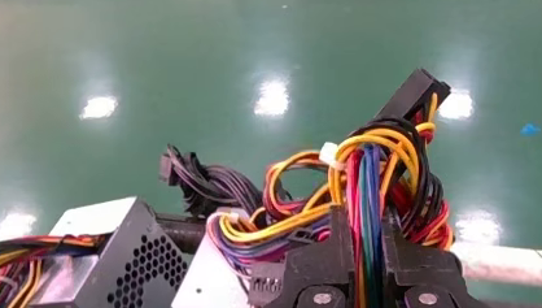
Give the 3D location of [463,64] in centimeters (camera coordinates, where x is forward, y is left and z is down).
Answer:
(237.8, -81.6, -37.7)

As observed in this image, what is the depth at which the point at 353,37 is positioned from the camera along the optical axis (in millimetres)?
2650

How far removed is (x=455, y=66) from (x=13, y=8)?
89.68 inches

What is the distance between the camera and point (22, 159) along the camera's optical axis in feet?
7.077

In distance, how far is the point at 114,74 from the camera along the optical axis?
2.567 metres

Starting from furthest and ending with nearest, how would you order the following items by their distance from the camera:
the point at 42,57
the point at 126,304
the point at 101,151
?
1. the point at 42,57
2. the point at 101,151
3. the point at 126,304

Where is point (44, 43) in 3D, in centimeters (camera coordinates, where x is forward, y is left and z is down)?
(284.1, 105.1, -50.7)

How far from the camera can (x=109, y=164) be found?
2.089 metres

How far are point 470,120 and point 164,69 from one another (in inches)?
51.61

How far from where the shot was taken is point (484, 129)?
6.650ft

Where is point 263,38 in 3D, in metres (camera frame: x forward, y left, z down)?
(2.707, 0.025, -0.526)

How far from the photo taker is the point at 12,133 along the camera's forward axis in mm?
2298

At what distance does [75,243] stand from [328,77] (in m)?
2.120

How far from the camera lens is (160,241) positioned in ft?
1.265

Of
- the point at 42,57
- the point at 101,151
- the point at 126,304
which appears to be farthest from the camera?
the point at 42,57

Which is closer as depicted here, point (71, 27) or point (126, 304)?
point (126, 304)

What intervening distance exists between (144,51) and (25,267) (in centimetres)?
244.8

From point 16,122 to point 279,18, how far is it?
4.172 feet

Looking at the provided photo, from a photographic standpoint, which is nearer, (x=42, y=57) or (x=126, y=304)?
(x=126, y=304)

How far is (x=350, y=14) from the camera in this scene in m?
2.817

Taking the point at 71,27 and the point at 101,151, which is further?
the point at 71,27

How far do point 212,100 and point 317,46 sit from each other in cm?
58.3

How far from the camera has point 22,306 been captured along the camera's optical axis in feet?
1.067
